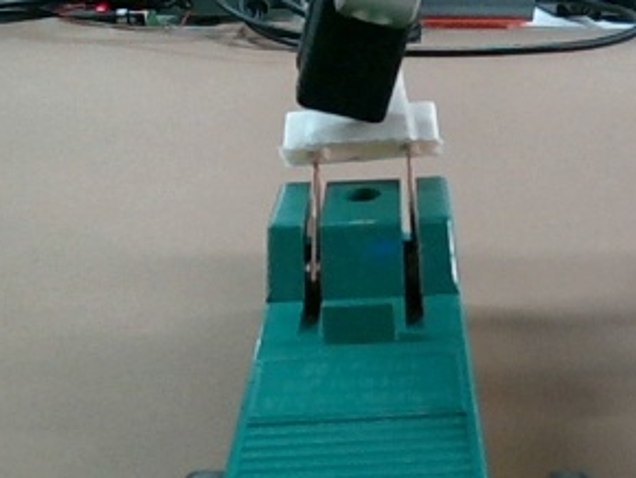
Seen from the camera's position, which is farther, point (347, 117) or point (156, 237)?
point (156, 237)

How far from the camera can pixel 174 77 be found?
0.507 meters

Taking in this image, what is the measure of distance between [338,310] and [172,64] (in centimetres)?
38.9

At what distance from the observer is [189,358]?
9.15 inches

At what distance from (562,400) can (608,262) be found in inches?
3.16

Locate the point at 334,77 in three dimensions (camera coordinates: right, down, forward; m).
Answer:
(0.004, -0.036, 0.190)

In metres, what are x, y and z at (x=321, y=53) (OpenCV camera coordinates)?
(0.001, -0.040, 0.187)

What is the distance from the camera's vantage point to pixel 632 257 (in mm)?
266

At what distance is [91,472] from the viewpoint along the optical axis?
0.633 feet

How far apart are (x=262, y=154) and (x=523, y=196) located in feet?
0.394

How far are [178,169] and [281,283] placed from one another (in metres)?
0.187

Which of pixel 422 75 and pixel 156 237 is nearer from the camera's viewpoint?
pixel 156 237

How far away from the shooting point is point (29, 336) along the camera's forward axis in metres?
0.249

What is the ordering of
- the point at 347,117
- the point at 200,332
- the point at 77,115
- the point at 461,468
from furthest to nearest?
the point at 77,115, the point at 200,332, the point at 347,117, the point at 461,468

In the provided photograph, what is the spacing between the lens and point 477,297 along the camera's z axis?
0.251 meters

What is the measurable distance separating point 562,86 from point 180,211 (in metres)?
0.240

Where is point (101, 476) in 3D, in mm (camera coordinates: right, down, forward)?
(-45, 51, 192)

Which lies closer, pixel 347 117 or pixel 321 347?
pixel 321 347

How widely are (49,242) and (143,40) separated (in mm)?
330

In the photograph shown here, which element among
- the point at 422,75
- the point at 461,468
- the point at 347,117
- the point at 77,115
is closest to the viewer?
the point at 461,468

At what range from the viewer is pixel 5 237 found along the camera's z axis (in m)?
0.312

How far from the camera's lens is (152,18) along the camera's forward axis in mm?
648

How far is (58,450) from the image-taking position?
0.201m
